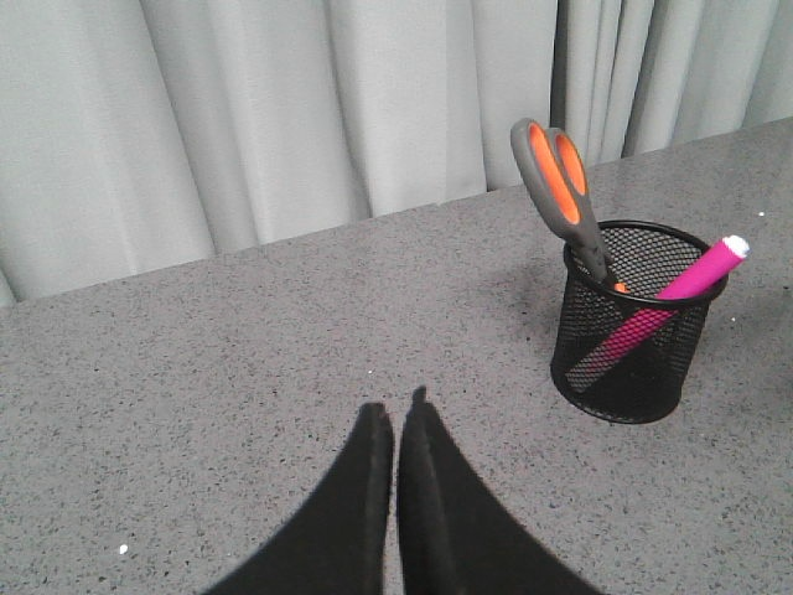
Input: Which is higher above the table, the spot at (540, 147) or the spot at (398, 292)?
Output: the spot at (540, 147)
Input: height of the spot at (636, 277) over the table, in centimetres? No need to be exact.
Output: 7 cm
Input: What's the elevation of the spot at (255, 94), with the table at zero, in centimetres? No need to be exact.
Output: 14 cm
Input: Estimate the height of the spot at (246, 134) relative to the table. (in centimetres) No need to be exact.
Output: 11 cm
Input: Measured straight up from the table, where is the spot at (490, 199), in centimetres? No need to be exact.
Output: 0 cm
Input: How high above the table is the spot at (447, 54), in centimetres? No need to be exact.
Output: 15 cm
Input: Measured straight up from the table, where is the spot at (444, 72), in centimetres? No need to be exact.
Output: 13 cm
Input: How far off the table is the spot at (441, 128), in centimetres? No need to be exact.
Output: 8 cm
